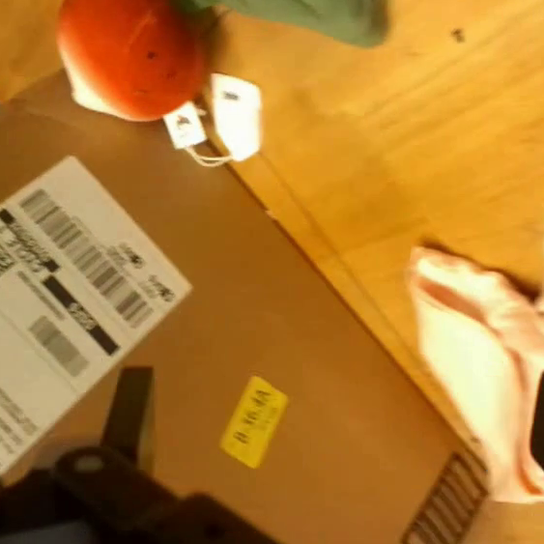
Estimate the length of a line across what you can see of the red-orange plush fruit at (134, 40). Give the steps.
True size ≈ 6.5 cm
Edges: (70, 74), (182, 15)
Apparent size = sqrt((182 - 70)^2 + (74 - 15)^2) = 127 px
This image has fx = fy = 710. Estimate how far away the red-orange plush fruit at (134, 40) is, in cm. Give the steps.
Depth = focal length * true size / apparent size = 710 * 6.5 / 127 = 36.3 cm
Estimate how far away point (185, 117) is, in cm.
42.4
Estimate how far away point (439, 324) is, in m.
0.391
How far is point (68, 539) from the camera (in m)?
0.112
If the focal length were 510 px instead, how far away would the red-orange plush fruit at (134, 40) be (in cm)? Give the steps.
Depth = focal length * true size / apparent size = 510 * 6.5 / 127 = 26.1 cm
